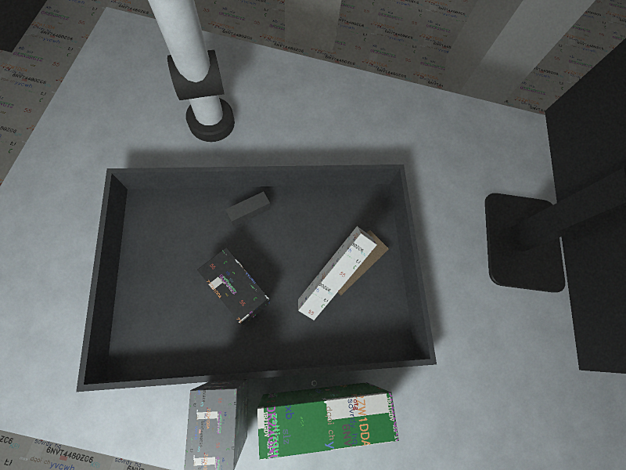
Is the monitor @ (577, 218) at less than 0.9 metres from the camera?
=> yes
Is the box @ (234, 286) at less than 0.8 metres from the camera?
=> yes
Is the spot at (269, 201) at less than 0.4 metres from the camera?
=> no
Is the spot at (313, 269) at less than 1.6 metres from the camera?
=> yes
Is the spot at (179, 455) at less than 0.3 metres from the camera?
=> no
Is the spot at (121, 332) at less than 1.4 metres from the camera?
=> yes
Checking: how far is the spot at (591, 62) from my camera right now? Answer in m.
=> 2.022
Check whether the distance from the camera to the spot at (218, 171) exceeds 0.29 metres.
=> yes
